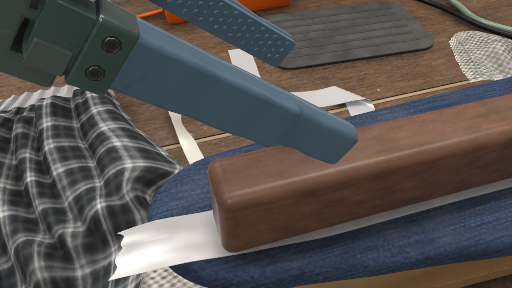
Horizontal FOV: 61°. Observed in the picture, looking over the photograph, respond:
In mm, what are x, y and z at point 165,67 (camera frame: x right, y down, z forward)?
(-25, -21, 120)

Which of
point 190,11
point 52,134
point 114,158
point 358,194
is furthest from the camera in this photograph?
point 52,134

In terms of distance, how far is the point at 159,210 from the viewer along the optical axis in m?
0.28

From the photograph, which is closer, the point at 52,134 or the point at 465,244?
the point at 465,244

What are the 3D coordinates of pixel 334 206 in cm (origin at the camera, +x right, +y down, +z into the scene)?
(4.5, 3.6, 24.7)

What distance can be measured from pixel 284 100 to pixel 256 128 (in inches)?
0.53

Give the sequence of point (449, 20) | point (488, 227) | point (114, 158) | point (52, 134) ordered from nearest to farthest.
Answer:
point (488, 227)
point (114, 158)
point (52, 134)
point (449, 20)

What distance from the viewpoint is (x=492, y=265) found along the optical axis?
0.34 meters

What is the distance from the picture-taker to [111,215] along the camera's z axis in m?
0.36

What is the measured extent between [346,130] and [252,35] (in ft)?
0.24

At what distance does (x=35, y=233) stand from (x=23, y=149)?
0.10 m

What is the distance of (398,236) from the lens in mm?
263

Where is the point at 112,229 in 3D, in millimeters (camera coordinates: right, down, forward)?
(-120, 72, 364)

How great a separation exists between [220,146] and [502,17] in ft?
1.59

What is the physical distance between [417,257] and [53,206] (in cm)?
29.5

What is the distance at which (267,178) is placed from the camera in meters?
0.23

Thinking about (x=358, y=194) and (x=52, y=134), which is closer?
(x=358, y=194)

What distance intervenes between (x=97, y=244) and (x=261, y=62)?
312 millimetres

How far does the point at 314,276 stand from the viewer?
0.26 meters

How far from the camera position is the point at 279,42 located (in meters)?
0.22

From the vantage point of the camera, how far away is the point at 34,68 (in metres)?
0.12

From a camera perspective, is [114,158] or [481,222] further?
[114,158]

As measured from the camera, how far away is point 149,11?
2.184ft
